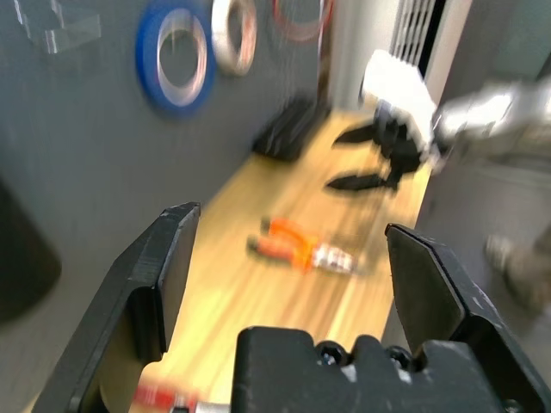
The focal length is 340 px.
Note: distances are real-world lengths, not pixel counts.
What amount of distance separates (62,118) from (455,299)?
12.08 inches

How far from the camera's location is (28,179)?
26.3cm

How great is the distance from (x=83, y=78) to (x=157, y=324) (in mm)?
274

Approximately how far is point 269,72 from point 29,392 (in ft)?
1.682

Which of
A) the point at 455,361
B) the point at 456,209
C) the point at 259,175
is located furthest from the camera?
the point at 456,209

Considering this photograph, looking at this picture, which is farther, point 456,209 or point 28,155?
point 456,209

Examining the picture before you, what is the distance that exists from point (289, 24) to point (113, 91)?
395 mm

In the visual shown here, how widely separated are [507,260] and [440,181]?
0.426 m

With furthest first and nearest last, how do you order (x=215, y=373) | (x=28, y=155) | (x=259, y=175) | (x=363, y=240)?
(x=259, y=175), (x=363, y=240), (x=215, y=373), (x=28, y=155)

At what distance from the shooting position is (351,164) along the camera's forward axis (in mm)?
595

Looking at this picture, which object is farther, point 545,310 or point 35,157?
point 545,310

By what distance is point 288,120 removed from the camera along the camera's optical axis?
658 mm

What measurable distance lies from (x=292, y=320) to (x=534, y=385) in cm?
34.8

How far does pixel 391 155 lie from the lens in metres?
0.390

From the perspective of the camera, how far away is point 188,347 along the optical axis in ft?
1.276

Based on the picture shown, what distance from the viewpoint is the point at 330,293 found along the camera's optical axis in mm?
415

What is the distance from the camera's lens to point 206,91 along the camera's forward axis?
1.387 ft

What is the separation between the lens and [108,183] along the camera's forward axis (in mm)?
329

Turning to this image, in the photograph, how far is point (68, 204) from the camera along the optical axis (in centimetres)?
29.6

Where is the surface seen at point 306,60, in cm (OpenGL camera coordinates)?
(6.8, 30.1, -68.6)

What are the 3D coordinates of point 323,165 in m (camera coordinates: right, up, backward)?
(0.088, 0.077, -0.605)

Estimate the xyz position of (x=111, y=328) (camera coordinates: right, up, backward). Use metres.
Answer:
(-0.034, -0.025, -0.070)

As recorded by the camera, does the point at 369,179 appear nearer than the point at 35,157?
No
